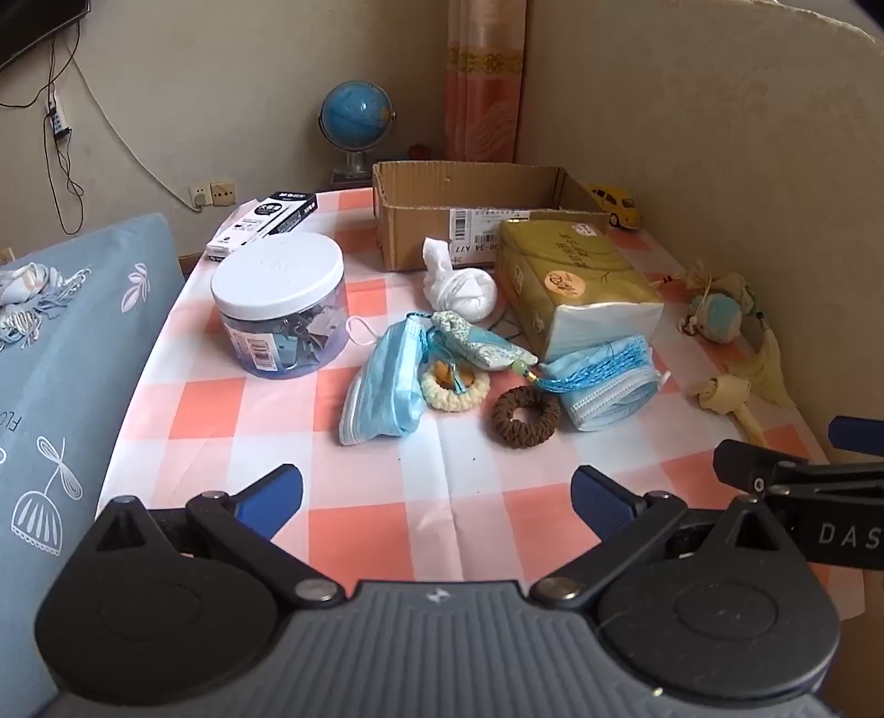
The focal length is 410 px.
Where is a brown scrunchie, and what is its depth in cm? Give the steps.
Pixel: (520, 434)
Opposite edges: (495, 404), (555, 429)
Size in the image = sqrt((555 - 495)**2 + (429 - 404)**2) = 65 px
Physical size ~ 4.1 cm
Distance from the camera = focal length * physical size / size in the image = 410 * 4.1 / 65 = 25.9 cm
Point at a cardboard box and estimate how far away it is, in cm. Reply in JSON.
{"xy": [452, 210], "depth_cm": 33.9}
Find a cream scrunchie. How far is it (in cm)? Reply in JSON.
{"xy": [440, 397], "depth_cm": 26.2}
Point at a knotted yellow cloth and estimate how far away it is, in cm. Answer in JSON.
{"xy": [725, 395], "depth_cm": 25.4}
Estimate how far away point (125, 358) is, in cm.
62.6
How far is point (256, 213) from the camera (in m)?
0.446
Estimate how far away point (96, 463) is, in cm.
50.1
